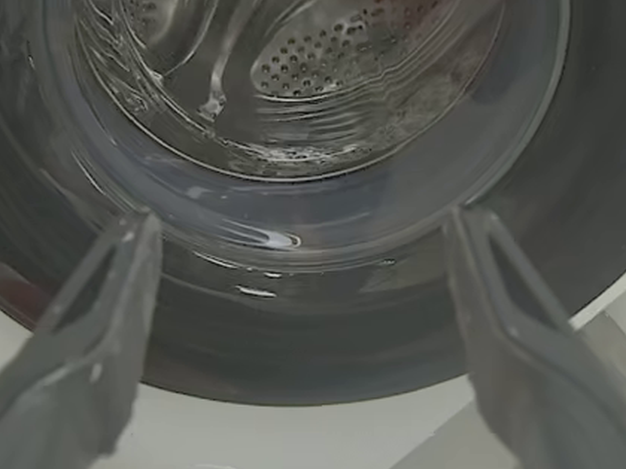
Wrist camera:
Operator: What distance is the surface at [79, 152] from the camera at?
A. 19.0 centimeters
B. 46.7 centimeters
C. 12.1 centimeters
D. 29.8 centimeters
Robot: B
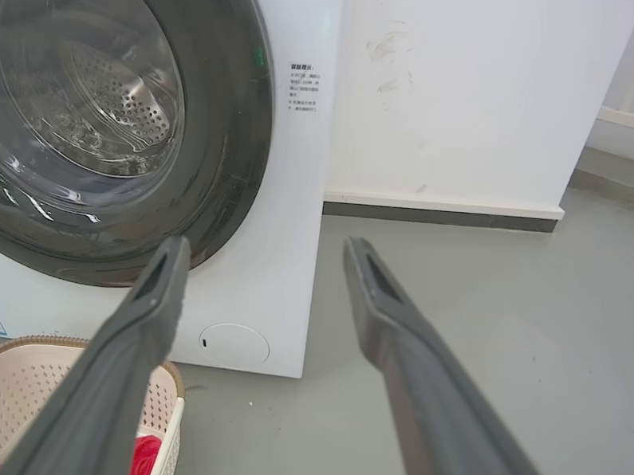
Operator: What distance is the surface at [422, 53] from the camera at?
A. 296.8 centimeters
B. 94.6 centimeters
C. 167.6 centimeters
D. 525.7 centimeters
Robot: B
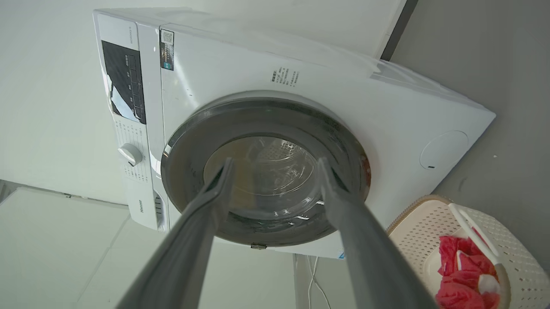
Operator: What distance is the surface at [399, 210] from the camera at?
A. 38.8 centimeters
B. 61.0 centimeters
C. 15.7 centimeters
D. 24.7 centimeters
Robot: B
